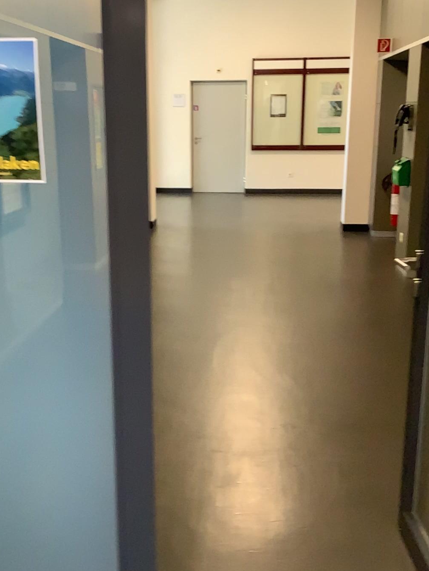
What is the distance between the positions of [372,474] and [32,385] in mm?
1901

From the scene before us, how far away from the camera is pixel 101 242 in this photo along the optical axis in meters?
1.42

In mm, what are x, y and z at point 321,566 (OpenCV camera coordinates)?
(370, 973, 2398)

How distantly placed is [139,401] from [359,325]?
3.65m

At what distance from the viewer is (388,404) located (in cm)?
369

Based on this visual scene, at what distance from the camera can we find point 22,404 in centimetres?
160

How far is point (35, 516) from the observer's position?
1.67m

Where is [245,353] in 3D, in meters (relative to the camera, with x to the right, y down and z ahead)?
(0.20, 0.44, 4.37)

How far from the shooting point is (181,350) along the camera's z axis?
439cm

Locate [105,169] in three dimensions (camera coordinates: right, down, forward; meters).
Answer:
(-0.22, -0.24, 1.36)

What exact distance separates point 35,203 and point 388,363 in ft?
10.7

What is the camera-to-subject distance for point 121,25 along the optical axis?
1318mm

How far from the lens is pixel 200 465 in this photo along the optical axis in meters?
3.07

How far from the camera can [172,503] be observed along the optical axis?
2774 mm

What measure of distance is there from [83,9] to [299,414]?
8.63 ft

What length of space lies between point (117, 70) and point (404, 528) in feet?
6.67

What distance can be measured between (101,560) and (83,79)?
3.76 feet

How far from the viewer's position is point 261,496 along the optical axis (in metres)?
2.82
